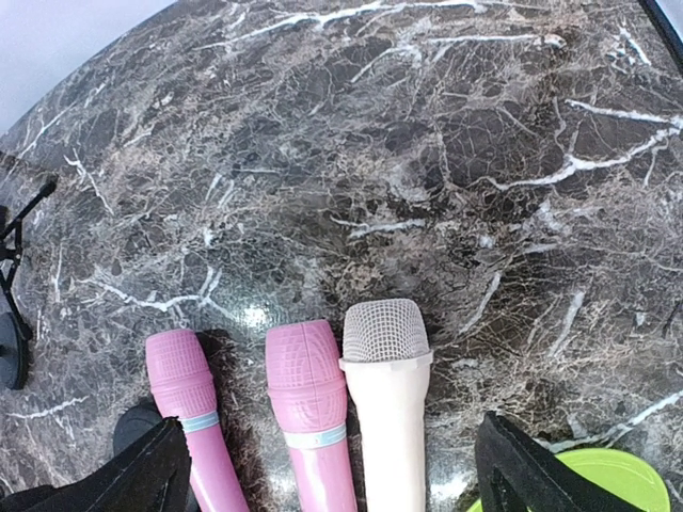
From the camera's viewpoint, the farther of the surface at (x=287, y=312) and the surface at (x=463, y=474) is the surface at (x=287, y=312).
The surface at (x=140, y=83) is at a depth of 0.340 m.
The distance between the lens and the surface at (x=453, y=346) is 0.201 m.
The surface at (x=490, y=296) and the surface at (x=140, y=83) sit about 0.401 m from each other.
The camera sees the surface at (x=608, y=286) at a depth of 0.173 m.
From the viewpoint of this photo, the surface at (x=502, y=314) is 0.194 m away.
